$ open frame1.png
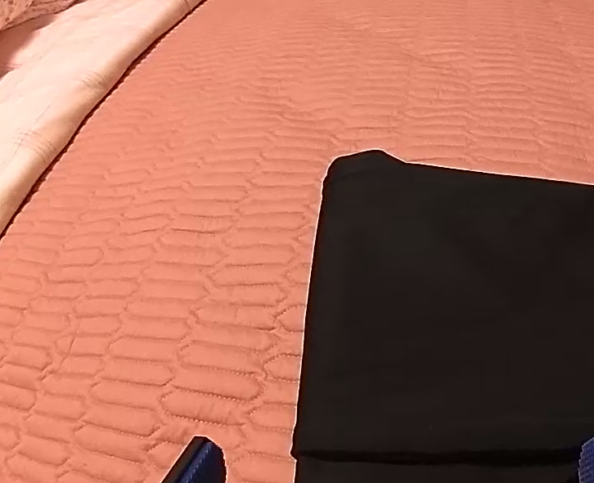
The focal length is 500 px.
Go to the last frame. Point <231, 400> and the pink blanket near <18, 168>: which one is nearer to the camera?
Between the pink blanket near <18, 168> and point <231, 400>, the nearer to the camera turns out to be point <231, 400>.
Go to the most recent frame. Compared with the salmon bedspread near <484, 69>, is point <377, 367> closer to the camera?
yes
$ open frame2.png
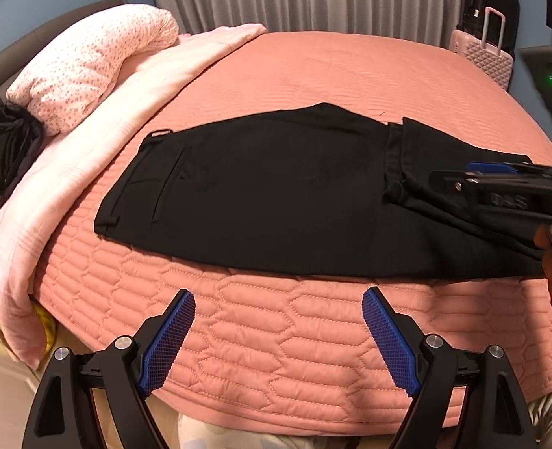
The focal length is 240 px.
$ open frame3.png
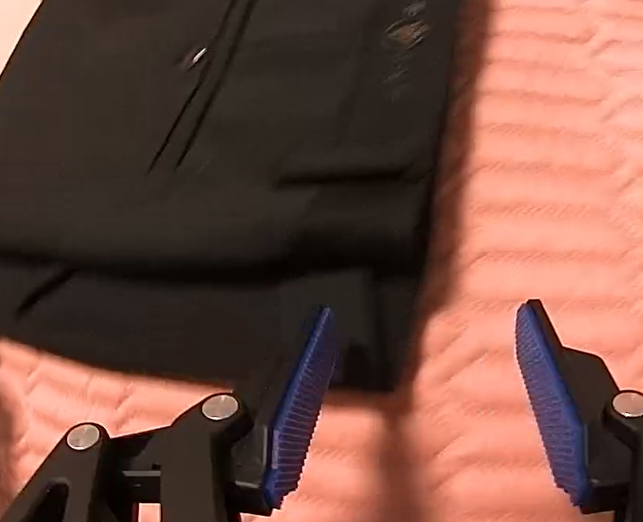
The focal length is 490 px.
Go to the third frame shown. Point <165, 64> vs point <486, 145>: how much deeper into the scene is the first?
With point <486, 145> set to zero depth, point <165, 64> sits at 3.7 centimetres.
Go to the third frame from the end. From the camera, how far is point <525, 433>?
Point <525, 433> is at a depth of 22.2 centimetres.
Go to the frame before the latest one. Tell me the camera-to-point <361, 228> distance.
Point <361, 228> appears at a camera distance of 19.8 centimetres.
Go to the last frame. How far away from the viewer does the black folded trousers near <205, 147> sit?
The camera sees the black folded trousers near <205, 147> at a depth of 19.1 centimetres.
